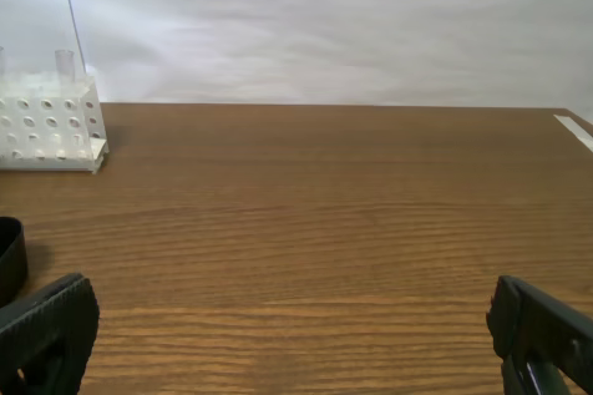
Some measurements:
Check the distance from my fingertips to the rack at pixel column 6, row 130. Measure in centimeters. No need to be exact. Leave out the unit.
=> 44
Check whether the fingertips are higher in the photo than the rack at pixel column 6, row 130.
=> no
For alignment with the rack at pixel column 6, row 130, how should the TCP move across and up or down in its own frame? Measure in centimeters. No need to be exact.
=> left: 30, down: 8
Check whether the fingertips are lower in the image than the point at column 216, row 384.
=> no
